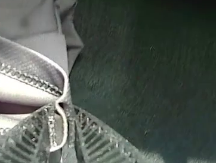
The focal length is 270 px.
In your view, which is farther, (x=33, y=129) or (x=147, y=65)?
(x=147, y=65)

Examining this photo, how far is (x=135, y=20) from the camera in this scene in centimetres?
24.4

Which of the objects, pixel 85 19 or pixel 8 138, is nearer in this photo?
pixel 8 138

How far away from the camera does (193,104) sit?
25.2 cm

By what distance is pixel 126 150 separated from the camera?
0.330 ft

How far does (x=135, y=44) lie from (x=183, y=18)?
2.13 inches

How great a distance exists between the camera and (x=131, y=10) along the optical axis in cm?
24.3

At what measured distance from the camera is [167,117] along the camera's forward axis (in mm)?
244

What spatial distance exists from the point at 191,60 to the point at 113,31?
76mm

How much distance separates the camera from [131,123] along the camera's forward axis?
9.20 inches

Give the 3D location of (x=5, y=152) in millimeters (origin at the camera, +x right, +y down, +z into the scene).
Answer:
(-36, 25, 93)

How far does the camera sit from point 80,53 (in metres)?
0.225

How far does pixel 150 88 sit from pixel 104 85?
0.041 m

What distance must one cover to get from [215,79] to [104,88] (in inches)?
4.10

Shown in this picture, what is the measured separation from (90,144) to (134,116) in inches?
5.29

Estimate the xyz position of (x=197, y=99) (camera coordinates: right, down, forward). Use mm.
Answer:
(79, 16, 254)

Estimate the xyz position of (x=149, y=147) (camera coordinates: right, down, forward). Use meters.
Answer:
(0.035, 0.054, 0.237)

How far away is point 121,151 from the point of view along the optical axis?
0.100 metres

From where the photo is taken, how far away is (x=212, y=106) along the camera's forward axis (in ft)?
0.844

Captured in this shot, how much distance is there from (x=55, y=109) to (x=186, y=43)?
16.5cm
